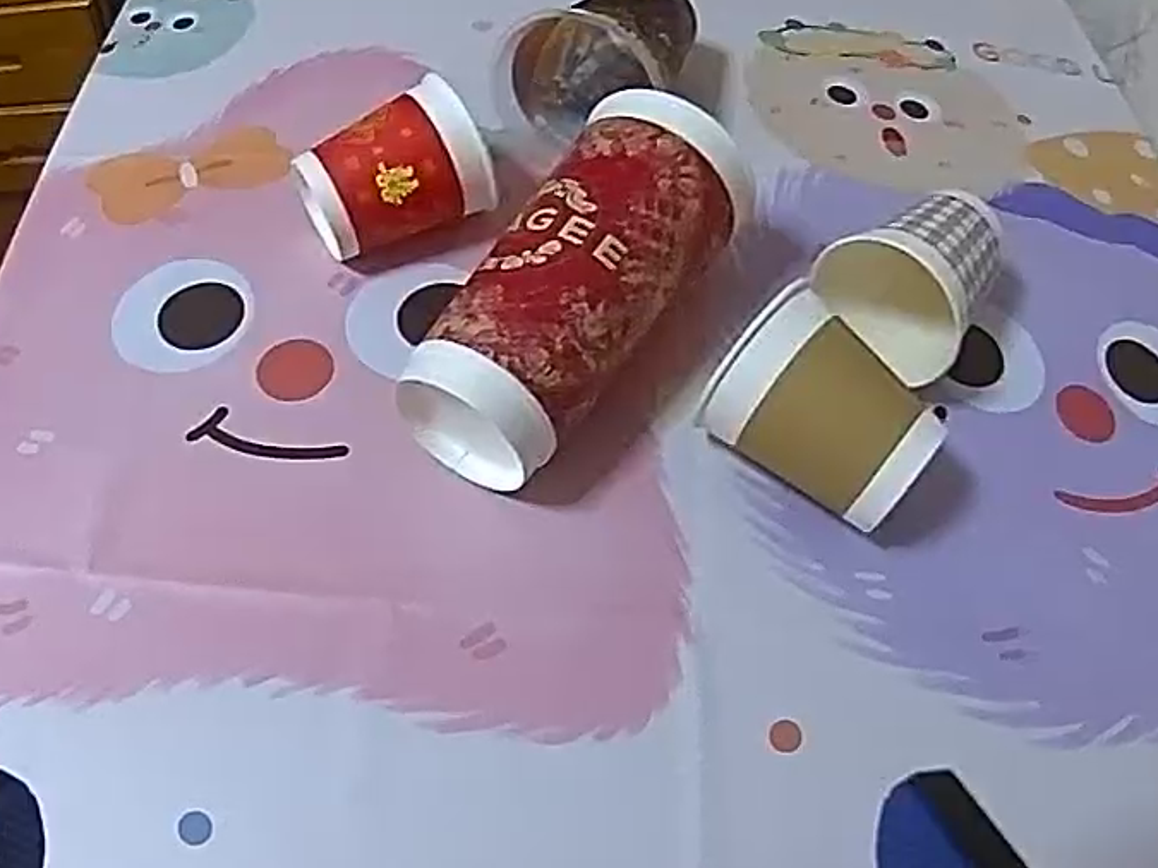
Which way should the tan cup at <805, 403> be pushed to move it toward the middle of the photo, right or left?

Left

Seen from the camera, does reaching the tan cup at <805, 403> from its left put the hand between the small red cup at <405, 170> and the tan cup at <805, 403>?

Yes

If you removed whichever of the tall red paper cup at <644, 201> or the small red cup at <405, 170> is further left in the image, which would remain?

The tall red paper cup

